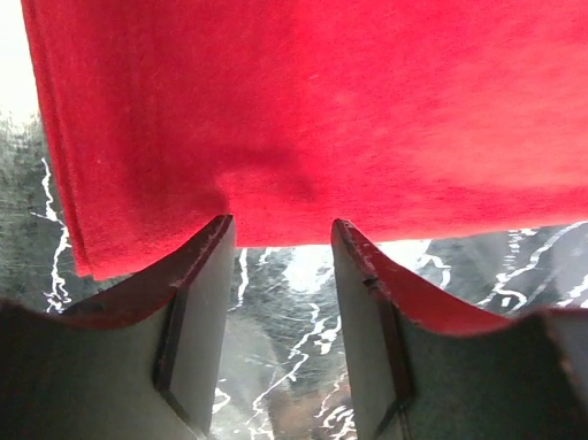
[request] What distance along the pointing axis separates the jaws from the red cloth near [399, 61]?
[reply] 2.6 cm.
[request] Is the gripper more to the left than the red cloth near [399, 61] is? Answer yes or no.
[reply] Yes.
